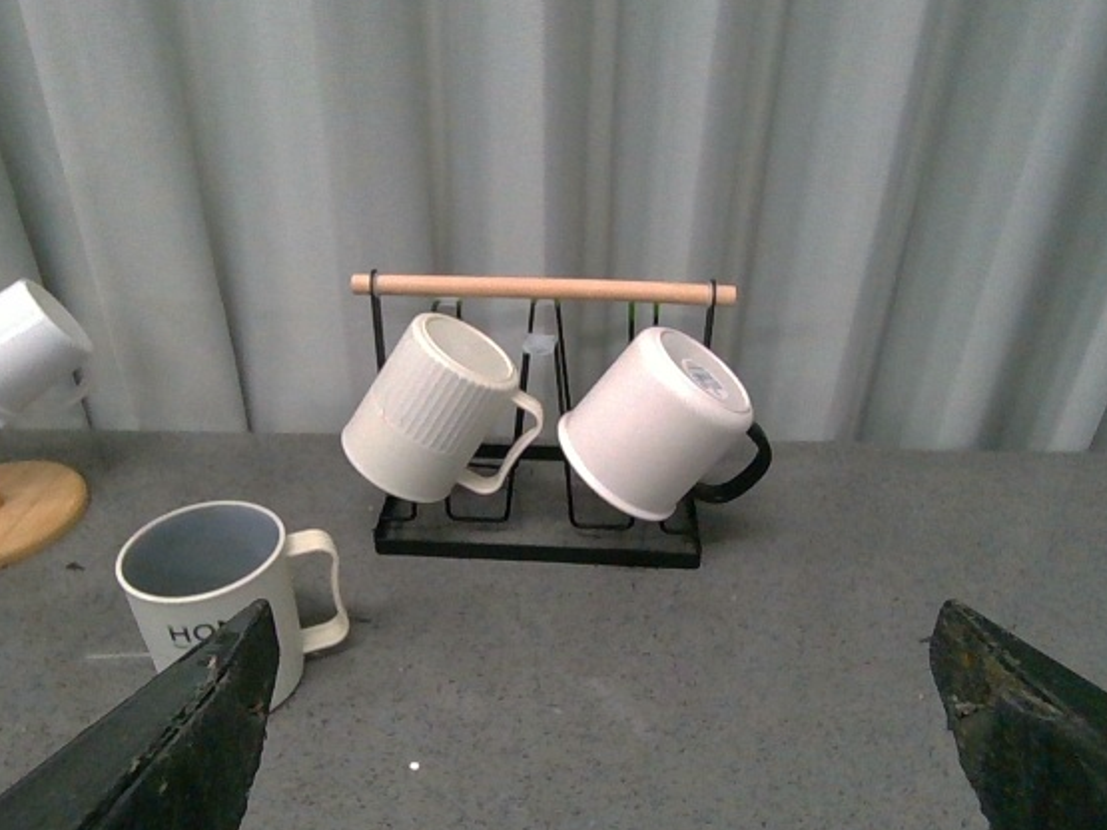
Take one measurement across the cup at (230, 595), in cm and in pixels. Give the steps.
Actual size ≈ 13.3 cm
Endpoints: (117, 558), (346, 634)
Size in the image = √((346 − 117)² + (634 − 558)²) = 241 px
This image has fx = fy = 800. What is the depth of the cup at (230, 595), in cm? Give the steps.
Distance = focal length × actual size ÷ size in the image = 800 × 13.3 ÷ 241 = 44.1 cm
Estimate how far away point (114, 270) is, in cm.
61.4
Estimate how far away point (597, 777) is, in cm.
40.1
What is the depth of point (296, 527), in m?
0.580
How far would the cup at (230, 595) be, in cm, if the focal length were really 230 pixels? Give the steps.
Distance = focal length × actual size ÷ size in the image = 230 × 13.3 ÷ 241 = 12.7 cm
